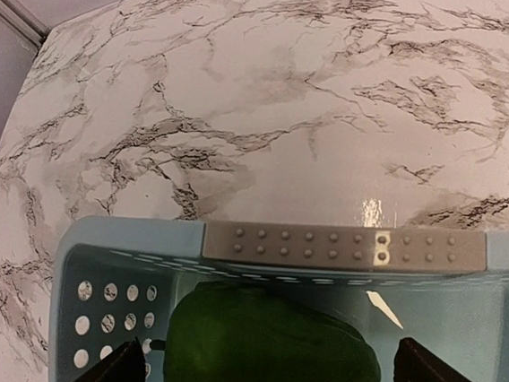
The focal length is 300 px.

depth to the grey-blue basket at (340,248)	7.4 cm
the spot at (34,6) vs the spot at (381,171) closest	the spot at (381,171)
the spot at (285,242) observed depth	7.9 cm
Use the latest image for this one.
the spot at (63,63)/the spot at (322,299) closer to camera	the spot at (322,299)
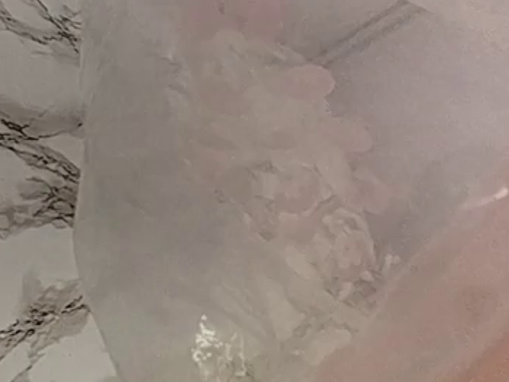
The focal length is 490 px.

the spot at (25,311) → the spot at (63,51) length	17.7 cm
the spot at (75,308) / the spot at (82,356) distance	2.6 cm
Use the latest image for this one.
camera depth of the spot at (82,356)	23.7 cm
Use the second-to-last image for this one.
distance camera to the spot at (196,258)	8.7 cm
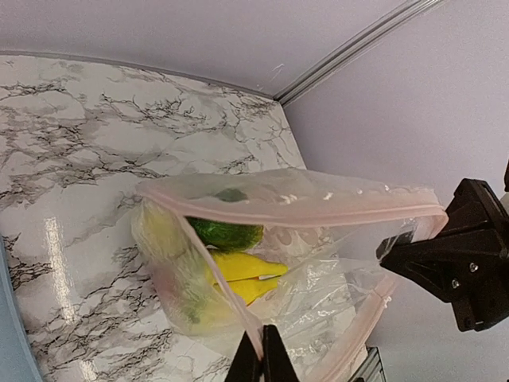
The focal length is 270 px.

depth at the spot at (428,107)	48.0 cm
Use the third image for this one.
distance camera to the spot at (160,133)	39.9 cm
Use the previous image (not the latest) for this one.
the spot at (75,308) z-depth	24.5 cm
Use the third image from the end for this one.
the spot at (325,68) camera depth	19.1 cm
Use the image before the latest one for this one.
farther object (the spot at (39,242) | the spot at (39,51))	the spot at (39,51)
